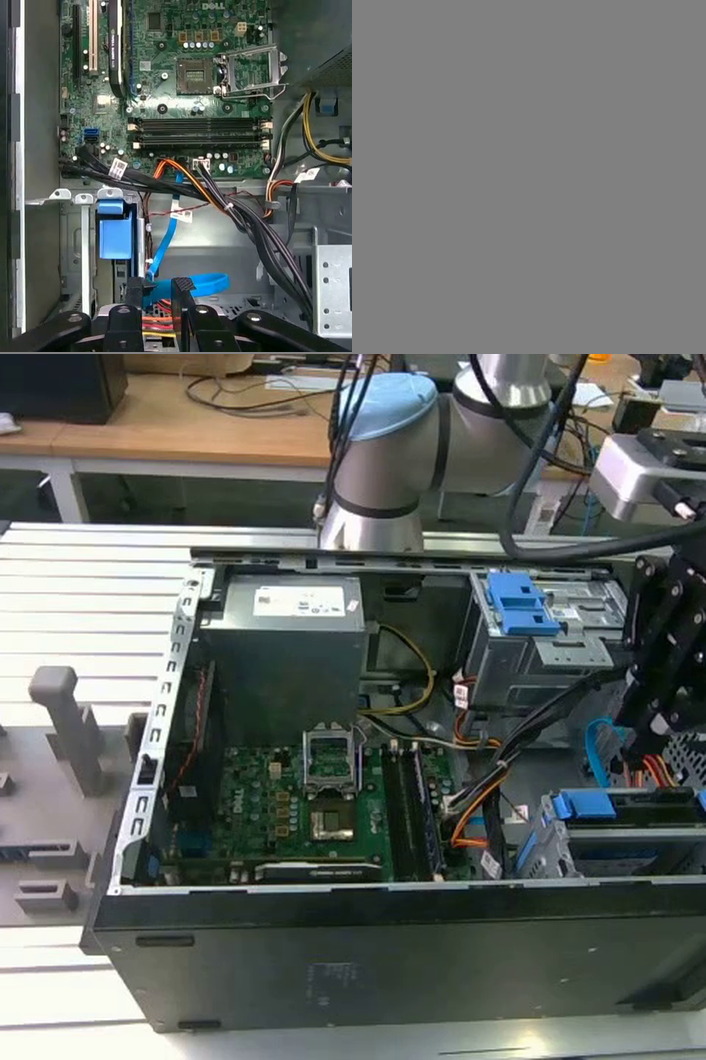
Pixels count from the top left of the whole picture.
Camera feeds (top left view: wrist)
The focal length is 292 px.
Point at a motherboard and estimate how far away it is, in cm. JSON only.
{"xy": [199, 88], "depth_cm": 33.7}
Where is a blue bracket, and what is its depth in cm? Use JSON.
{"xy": [113, 231], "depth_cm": 19.7}
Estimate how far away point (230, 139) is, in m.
0.324
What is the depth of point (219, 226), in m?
0.352
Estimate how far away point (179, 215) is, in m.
0.291
